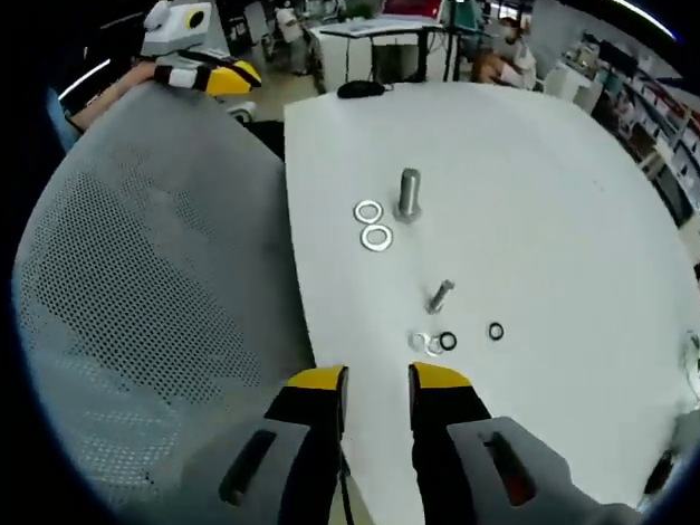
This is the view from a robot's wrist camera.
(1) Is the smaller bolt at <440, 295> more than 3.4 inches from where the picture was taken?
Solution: yes
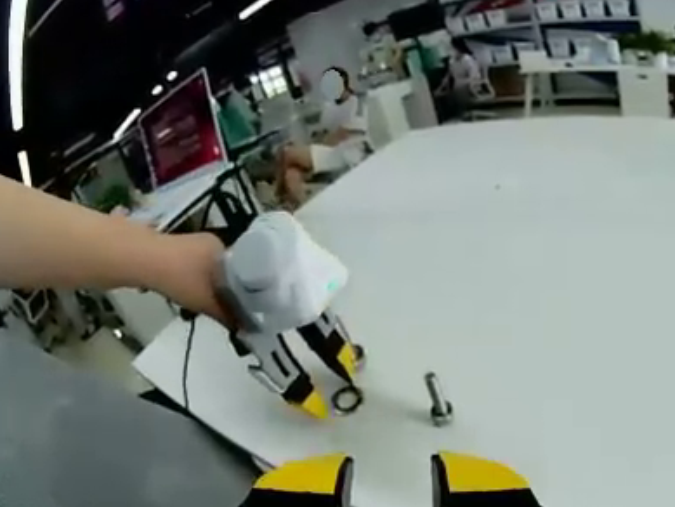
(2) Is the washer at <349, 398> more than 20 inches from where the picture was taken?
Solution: no
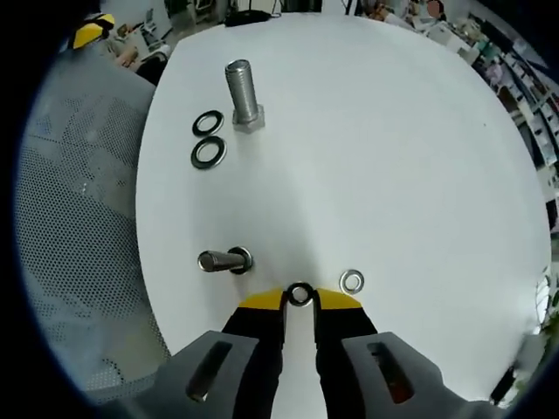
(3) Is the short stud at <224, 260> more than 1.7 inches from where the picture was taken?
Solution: yes
